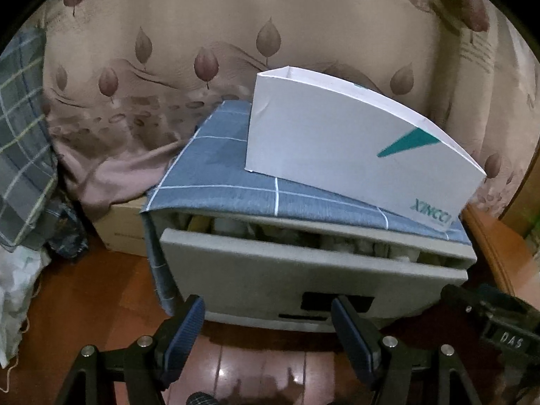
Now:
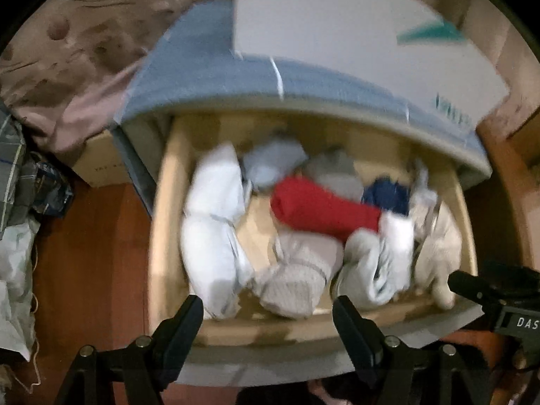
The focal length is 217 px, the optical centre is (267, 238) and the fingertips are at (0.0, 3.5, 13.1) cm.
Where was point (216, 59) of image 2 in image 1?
[231, 169]
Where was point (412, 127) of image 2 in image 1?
[392, 234]
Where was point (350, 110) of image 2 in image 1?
[334, 225]
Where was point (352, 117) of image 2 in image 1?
[336, 231]
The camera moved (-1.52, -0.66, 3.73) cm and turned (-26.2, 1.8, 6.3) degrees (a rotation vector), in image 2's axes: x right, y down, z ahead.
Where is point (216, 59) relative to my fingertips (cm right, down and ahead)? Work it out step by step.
Same point in image 1: (231, 169)
Lens distortion: too large to triangulate
Depth by eye ~ 14.3 cm
Right of the camera ~ -4.6 cm
Down from the camera ~ -16.2 cm
From the fingertips = (right, down, depth) - fingertips = (-4.6, -16.2, 14.3) - (0.0, 3.5, 13.1) = (-4.6, -19.7, 1.2) cm
Between the fingers? no
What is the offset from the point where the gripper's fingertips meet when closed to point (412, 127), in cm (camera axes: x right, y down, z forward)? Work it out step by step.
Same point in image 1: (392, 234)
Lens distortion: too large to triangulate
Depth by eye ~ 15.8 cm
Right of the camera ~ 14.3 cm
Down from the camera ~ -10.9 cm
From the fingertips = (right, down, depth) - fingertips = (14.3, -10.9, 15.8) - (0.0, 3.5, 13.1) = (14.3, -14.4, 2.7) cm
Between the fingers? no
